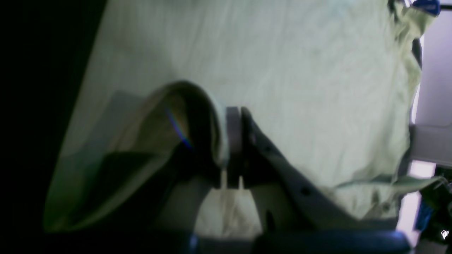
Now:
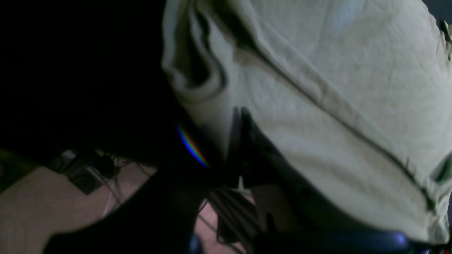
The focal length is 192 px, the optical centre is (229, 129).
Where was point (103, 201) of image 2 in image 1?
out of view
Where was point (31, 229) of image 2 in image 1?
out of view
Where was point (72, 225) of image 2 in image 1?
out of view
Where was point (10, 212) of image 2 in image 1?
out of view
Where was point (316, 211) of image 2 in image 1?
on the gripper
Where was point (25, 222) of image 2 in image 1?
out of view
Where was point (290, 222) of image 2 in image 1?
on the gripper
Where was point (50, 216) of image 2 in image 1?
out of view
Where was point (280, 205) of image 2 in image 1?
on the gripper
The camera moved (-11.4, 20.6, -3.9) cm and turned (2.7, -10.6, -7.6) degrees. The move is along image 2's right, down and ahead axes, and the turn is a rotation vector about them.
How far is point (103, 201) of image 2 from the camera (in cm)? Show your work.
In image 1: out of view, so can't triangulate
Estimated depth ≈ 74.1 cm
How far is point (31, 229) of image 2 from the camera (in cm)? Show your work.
In image 1: out of view, so can't triangulate
Estimated depth ≈ 65.0 cm
